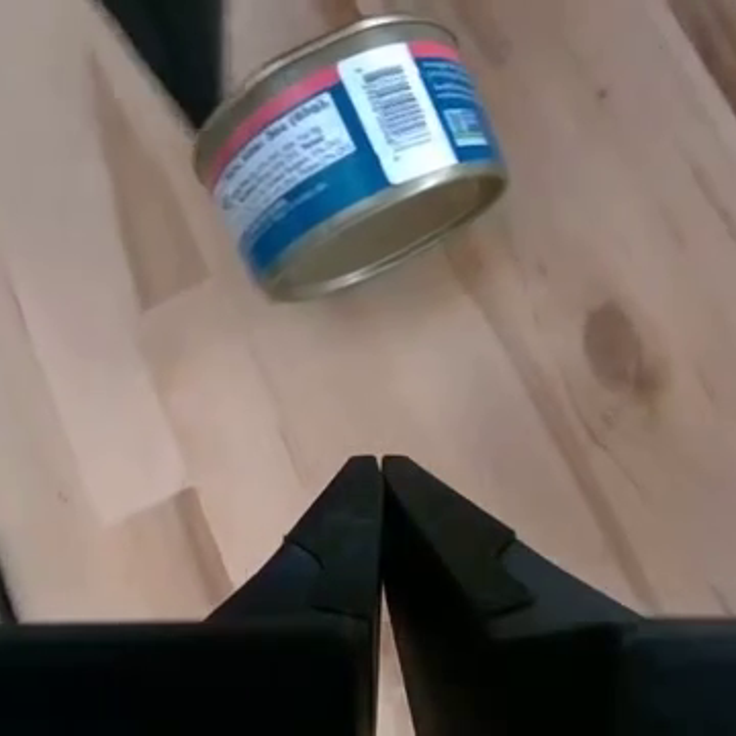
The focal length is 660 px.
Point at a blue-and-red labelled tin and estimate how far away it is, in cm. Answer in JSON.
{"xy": [348, 160], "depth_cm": 15.9}
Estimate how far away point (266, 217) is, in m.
0.171
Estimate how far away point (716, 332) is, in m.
0.206
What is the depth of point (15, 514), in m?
0.271
